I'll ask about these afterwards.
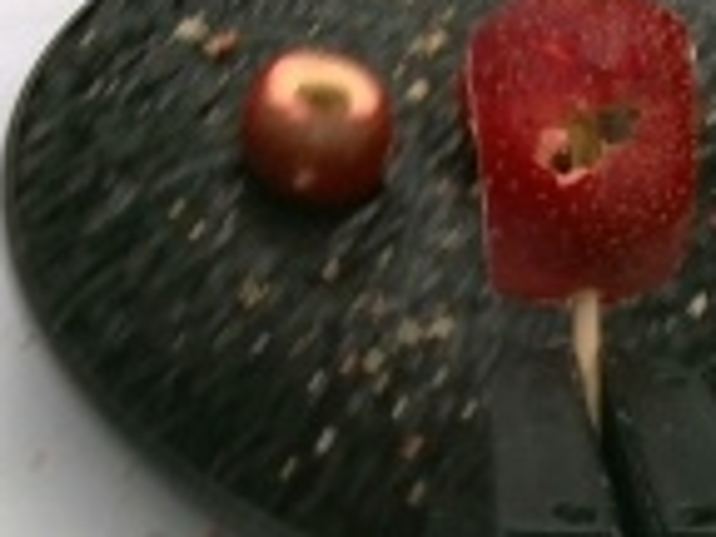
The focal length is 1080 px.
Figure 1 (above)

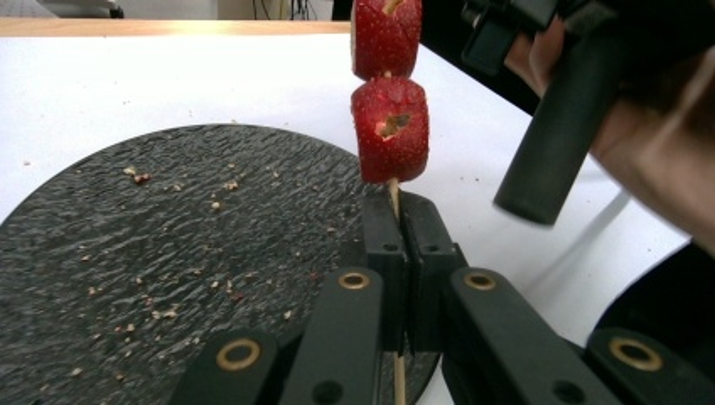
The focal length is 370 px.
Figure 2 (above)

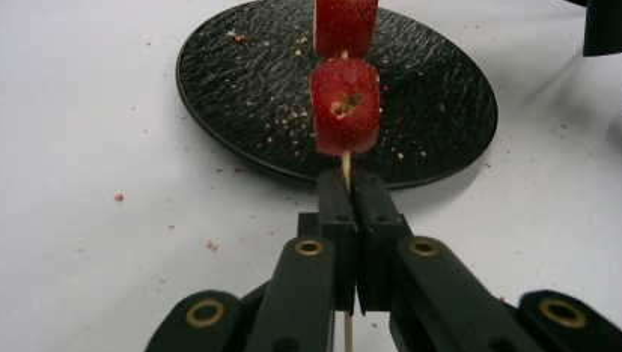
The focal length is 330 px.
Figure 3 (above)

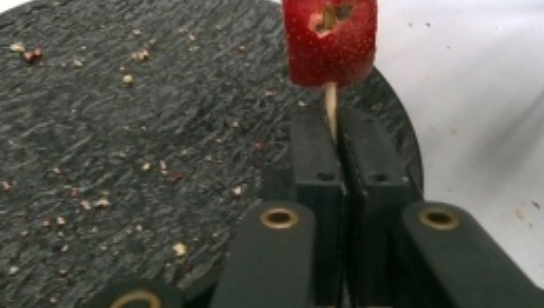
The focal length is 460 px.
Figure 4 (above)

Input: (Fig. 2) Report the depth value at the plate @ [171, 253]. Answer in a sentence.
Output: The z-distance from the camera to the plate @ [171, 253] is 182 mm.
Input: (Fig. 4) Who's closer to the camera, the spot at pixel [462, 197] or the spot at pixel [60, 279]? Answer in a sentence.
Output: Depth-wise, of the spot at pixel [462, 197] and the spot at pixel [60, 279], the nearer is the spot at pixel [60, 279].
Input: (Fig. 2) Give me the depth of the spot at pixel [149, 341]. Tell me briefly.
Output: The spot at pixel [149, 341] sits 149 mm from the camera.
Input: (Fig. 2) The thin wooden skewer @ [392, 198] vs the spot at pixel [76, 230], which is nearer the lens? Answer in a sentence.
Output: The nearer to the camera, of the thin wooden skewer @ [392, 198] and the spot at pixel [76, 230], is the thin wooden skewer @ [392, 198].
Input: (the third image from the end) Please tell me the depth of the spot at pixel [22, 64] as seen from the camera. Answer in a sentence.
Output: Measured from the camera, the spot at pixel [22, 64] is 280 mm away.
